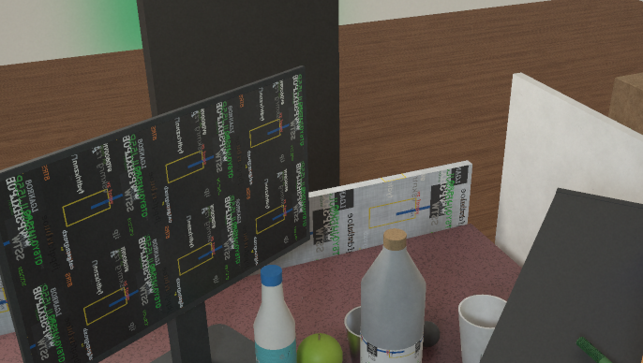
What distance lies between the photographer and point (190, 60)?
2.770 metres

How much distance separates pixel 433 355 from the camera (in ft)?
3.981

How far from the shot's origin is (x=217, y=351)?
4.010ft

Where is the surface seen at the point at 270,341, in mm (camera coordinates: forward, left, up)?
(1056, 72, -227)

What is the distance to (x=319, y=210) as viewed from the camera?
146.4 cm

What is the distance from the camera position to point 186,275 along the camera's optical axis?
107.8 cm

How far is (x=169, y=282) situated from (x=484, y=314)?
19.93 inches

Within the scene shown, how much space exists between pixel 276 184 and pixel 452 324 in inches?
15.88

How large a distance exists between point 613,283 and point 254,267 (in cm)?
66.7

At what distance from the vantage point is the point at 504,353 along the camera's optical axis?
55.0 centimetres

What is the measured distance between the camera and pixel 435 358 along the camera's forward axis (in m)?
1.207

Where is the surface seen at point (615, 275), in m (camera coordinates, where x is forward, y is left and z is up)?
(0.635, -0.255, -0.082)

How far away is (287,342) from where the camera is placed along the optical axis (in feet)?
3.497

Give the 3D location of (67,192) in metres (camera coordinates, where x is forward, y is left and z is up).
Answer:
(0.890, 0.300, -0.013)

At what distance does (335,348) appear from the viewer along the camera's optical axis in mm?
1148

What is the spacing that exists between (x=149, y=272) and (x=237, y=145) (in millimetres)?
217
